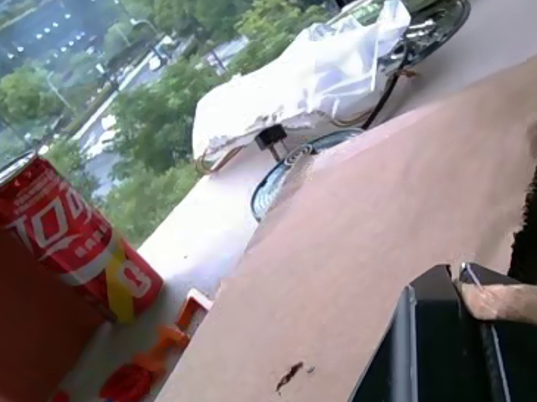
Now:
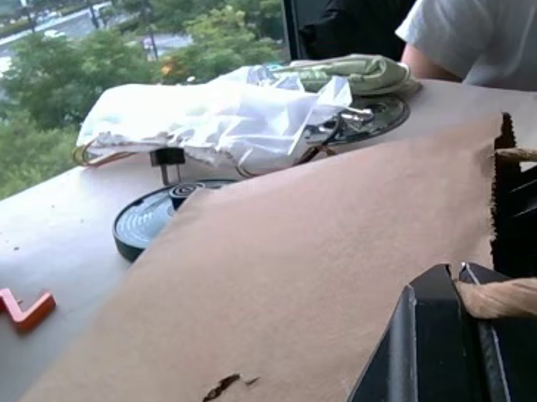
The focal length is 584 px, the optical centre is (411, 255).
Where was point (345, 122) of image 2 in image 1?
[412, 42]
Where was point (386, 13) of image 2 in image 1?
out of view
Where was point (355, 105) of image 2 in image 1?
[415, 21]
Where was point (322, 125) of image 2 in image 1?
[393, 53]
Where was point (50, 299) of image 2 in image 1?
hidden
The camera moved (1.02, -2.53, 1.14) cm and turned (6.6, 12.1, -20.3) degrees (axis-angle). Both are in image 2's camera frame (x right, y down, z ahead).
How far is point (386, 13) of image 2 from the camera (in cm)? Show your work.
Same point in image 1: out of view, so can't triangulate
Estimated depth ≈ 90.4 cm
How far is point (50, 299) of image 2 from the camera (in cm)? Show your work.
Same point in image 1: hidden, so can't triangulate
Estimated depth ≈ 38.3 cm
